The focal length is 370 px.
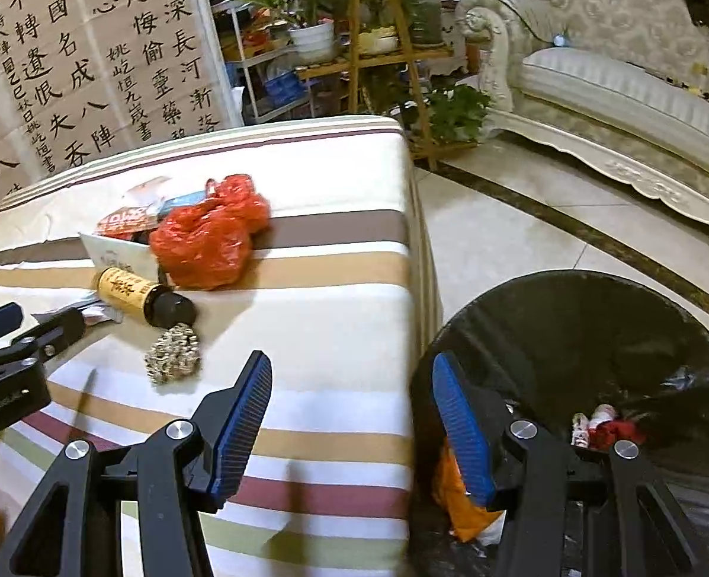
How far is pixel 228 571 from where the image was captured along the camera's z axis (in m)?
0.097

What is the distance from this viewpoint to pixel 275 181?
0.270m

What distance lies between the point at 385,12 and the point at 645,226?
1204 mm

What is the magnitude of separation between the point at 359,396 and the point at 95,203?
1.117 feet

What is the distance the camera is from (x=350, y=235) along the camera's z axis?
212mm

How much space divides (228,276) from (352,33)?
3.584 feet

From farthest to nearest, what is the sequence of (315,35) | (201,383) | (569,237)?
(569,237) > (315,35) > (201,383)

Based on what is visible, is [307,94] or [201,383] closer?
[201,383]

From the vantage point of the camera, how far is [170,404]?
0.149m

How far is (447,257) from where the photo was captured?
3.478ft

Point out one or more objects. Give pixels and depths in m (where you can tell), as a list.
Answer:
- red bag [211,236]: 0.175 m
- white sofa [649,82]
- tiled floor [531,242]: 1.060 m
- black-lined bin [619,337]: 0.263 m

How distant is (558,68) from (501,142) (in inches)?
19.19

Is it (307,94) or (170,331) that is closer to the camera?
(170,331)

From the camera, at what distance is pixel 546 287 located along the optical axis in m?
0.264

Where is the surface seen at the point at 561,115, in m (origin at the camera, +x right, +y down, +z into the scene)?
(0.814, -0.662, 1.147)

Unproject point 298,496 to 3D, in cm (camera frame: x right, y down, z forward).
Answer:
(-2.0, 7.6, 11.7)

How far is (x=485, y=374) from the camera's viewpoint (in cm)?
24.8

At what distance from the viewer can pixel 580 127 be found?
1.116m
